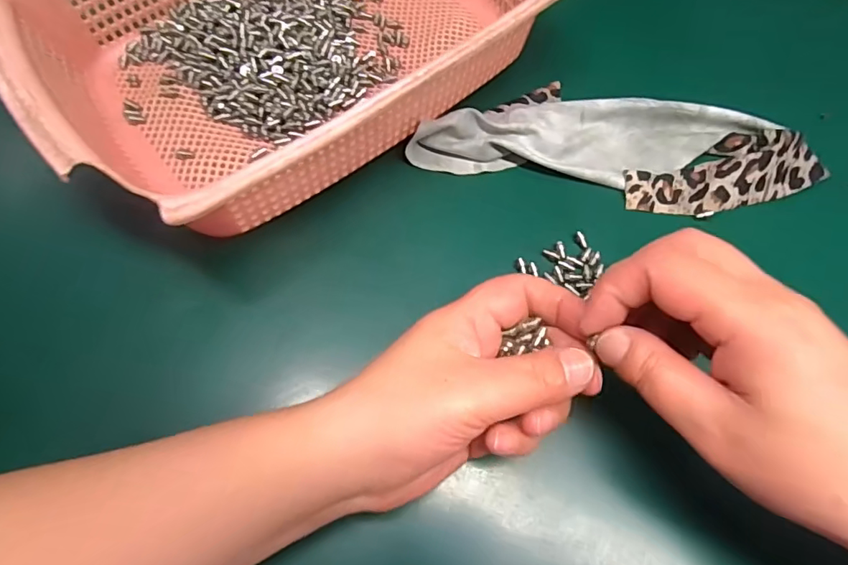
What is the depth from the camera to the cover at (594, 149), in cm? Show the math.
Edge pixels: (424, 123), (825, 178)
Physical span across the view ~ 25.0 cm
Span in pixels = sqrt((825 - 424)**2 + (178 - 123)**2) = 405 px
Focal length ~ 530 px
Depth = focal length * physical span / span in pixels = 530 * 25.0 / 405 = 32.7 cm
